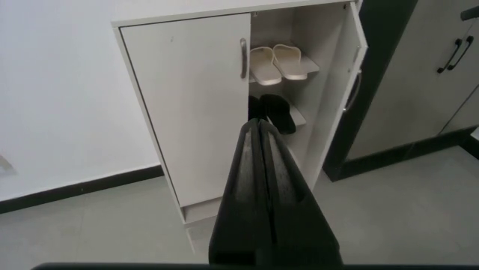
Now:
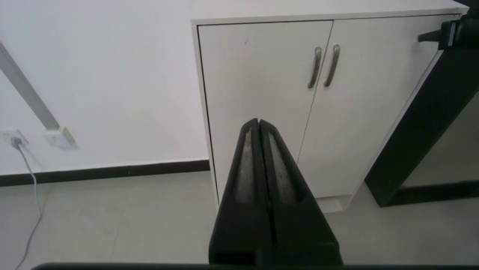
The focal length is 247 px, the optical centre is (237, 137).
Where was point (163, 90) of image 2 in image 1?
[104, 99]
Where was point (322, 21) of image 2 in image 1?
[240, 14]
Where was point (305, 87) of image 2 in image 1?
[239, 78]
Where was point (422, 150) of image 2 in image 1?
[355, 124]
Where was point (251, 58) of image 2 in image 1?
[181, 56]
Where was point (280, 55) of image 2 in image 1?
[208, 50]
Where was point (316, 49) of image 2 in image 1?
[241, 40]
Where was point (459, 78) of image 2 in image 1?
[372, 57]
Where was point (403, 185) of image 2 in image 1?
[347, 158]
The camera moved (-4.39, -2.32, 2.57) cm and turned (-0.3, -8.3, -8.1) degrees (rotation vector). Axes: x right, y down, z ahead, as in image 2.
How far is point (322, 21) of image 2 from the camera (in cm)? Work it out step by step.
Same point in image 1: (240, 14)
Lens distortion: small
With the camera's turn undone = (240, 14) rotated by (0.3, 8.3, 8.1) degrees = (294, 14)
Disparity in x = 294 - 322 = -28 px
Pixels from centre = 294 - 237 = 57 px
Depth = (focal length * move right - pixels from centre * move ahead) / disparity = (247 * (-4.39) - 57 * 2.57) / (-28) = (-1084.33 - 146.49) / (-28) = -1230.82 / (-28) = 44.0 cm
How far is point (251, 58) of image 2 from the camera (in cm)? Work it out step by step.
Same point in image 1: (181, 56)
Lens distortion: small
With the camera's turn undone = (181, 56) rotated by (0.3, 8.3, 8.1) degrees = (229, 52)
Disparity in x = 229 - 251 = -22 px
Pixels from centre = 229 - 237 = -8 px
Depth = (focal length * move right - pixels from centre * move ahead) / disparity = (247 * (-4.39) - (-8) * 2.57) / (-22) = (-1084.33 - (-20.56)) / (-22) = -1063.77 / (-22) = 48.4 cm
